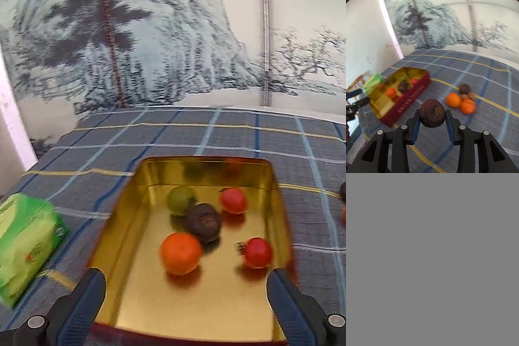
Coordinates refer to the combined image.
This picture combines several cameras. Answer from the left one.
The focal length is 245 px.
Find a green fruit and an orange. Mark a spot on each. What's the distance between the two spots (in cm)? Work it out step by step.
Green fruit: at (181, 198), depth ≈ 28.6 cm
Orange: at (180, 253), depth ≈ 22.3 cm
Gap across the image ≈ 5.3 cm
Depth gap = 28.6 - 22.3 = 6.3 cm
Distance = √(gap across the image² + depth gap²) = √(5.3² + 6.3²) = 8.2 cm
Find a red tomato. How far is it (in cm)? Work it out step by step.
Pixel: (232, 201)
Edge pixels: (229, 187), (238, 215)
Size in the image = √((238 - 229)² + (215 - 187)²) = 29 px
Physical size ≈ 3.4 cm
Depth = focal length · physical size / size in the image = 245 · 3.4 / 29 = 28.7 cm
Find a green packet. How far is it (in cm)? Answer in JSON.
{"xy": [12, 248], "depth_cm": 21.4}
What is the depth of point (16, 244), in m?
0.219
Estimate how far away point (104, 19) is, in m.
0.576
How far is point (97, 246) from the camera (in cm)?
21.2
